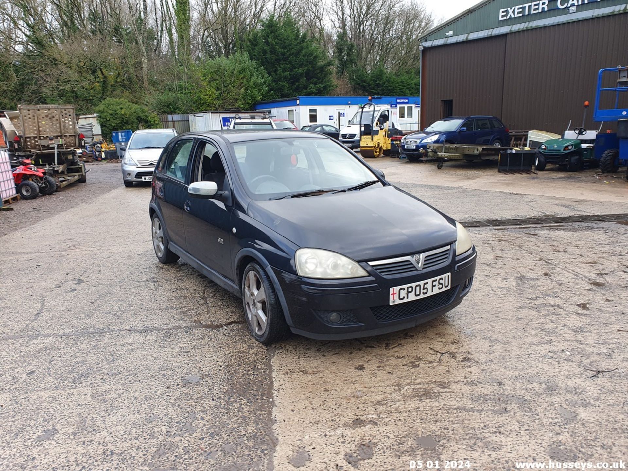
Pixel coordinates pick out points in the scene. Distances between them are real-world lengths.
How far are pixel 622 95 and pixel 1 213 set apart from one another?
63.4ft

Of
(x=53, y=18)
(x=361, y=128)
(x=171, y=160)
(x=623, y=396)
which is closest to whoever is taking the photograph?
(x=623, y=396)

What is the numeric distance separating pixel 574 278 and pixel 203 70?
36.4 m

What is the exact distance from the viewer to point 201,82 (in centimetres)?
3719

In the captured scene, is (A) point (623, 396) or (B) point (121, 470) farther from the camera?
(A) point (623, 396)

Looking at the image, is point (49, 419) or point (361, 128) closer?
point (49, 419)

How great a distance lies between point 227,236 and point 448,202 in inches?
290

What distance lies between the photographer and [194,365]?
3.68 m

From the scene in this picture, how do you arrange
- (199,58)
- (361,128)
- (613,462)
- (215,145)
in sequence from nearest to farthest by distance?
(613,462) → (215,145) → (361,128) → (199,58)

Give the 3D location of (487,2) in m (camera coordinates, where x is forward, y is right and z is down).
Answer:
(20.67, 7.31, -9.82)

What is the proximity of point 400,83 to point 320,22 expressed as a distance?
1160cm

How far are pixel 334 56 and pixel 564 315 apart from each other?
162ft

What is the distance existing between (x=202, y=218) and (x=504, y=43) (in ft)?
64.6

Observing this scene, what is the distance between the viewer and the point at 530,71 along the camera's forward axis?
19.7 m

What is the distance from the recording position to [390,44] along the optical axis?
167ft

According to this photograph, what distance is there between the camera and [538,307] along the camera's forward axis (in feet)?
14.8

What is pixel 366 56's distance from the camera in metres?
51.0

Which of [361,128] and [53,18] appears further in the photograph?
[53,18]

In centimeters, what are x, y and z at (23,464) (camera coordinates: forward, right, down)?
(264, -157, 124)

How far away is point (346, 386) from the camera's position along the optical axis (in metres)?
3.30

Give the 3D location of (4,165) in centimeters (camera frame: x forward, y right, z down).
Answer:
(1212, -766, -172)

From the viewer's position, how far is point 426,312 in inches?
143

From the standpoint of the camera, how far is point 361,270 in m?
3.37
